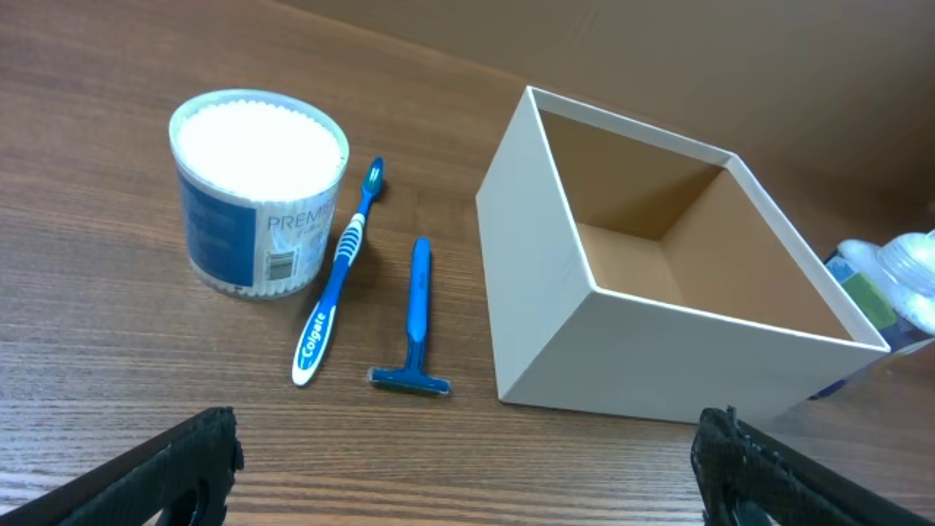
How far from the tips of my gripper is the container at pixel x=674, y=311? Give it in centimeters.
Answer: about 15.9 cm
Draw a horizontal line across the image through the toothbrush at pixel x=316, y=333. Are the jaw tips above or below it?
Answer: below
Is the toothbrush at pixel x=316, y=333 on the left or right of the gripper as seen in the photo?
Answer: left
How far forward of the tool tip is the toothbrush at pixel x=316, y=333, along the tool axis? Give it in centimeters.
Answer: about 13.4 cm
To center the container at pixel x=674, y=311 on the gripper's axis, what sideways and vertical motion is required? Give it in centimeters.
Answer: right by 9.7 cm, down by 4.5 cm
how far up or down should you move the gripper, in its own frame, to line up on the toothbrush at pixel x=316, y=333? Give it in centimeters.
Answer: down by 6.8 cm
